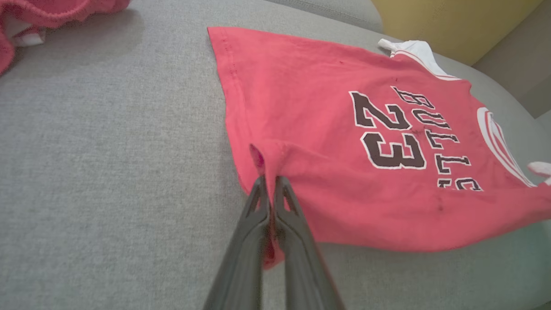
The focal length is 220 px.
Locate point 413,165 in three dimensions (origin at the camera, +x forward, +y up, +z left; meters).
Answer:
(0.229, -0.011, -0.142)

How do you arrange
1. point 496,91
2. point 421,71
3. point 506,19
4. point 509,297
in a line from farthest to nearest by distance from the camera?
point 506,19
point 496,91
point 421,71
point 509,297

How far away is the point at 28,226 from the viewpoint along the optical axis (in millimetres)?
116

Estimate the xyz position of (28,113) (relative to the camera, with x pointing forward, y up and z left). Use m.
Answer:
(0.145, 0.029, 0.173)

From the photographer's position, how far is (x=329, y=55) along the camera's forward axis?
288mm

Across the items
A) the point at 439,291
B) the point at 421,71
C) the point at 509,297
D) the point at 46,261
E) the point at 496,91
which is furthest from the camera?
the point at 496,91

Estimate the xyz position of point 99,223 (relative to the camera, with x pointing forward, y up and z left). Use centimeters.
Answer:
(12.8, -4.2, 10.6)

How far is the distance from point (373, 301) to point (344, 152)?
12.3 cm

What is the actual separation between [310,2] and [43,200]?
0.607m

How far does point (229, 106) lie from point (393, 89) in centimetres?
22.1

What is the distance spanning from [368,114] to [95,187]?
10.01 inches

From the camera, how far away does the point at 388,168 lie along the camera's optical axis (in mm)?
216

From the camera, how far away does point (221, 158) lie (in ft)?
0.564

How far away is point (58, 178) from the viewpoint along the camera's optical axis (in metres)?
0.132

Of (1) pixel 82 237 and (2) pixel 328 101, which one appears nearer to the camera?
(1) pixel 82 237

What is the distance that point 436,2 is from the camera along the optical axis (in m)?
0.555

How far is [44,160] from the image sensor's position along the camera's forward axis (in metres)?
0.134

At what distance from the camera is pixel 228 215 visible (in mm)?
154

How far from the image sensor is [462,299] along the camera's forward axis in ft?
0.624

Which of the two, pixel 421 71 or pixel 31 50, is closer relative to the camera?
pixel 31 50

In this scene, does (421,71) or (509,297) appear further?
(421,71)

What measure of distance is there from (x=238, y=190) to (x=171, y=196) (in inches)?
1.82
